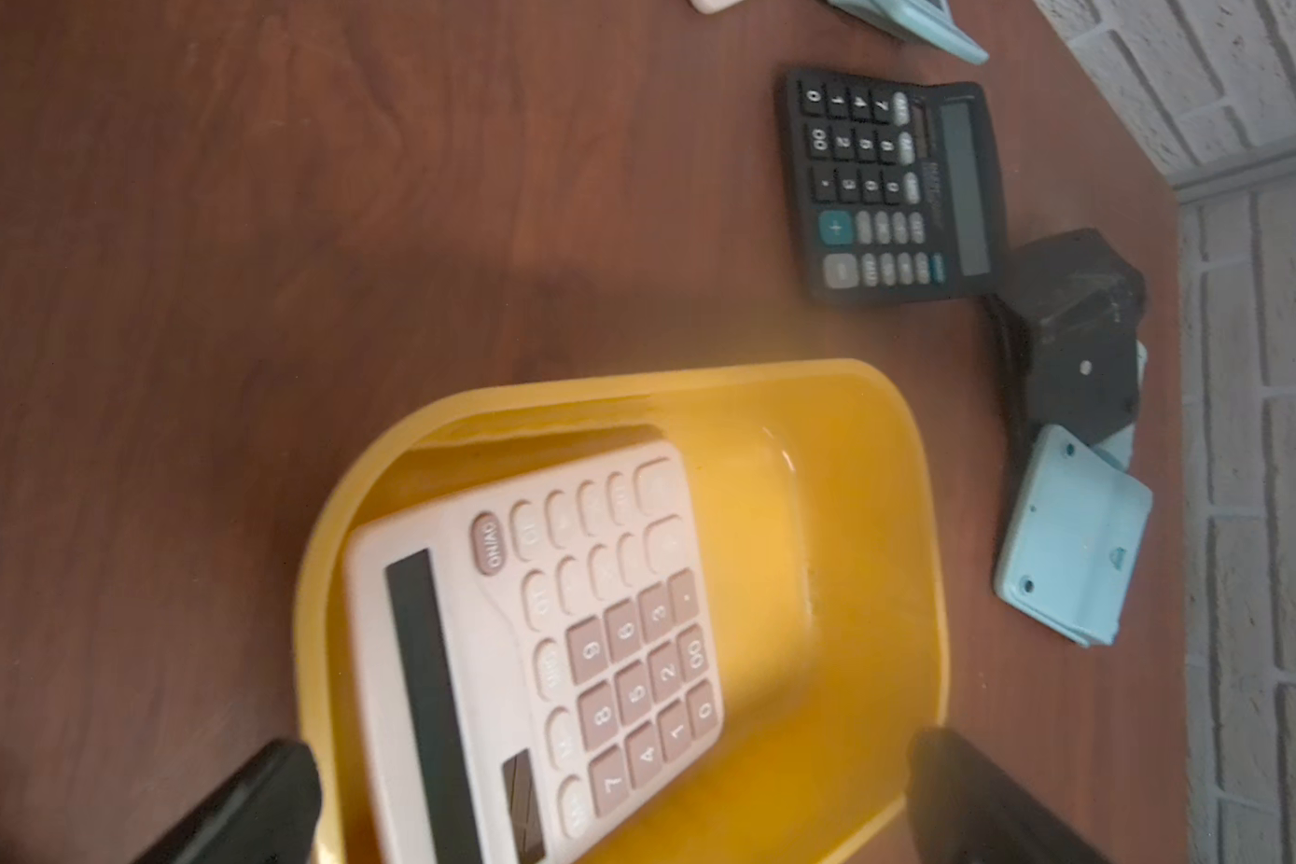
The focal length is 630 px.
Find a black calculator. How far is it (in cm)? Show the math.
Location: (896, 196)
Edge pixels: (885, 81), (904, 302)
Size in the image = √((904 - 885)² + (302 - 81)²) = 222 px
Real size ≈ 11.7 cm
Distance = focal length × real size / size in the image = 630 × 11.7 / 222 = 33.2 cm
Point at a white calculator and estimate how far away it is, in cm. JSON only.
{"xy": [541, 701], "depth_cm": 19.6}
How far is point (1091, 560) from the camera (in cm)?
43.6
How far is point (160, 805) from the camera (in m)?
0.164
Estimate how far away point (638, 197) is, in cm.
27.4
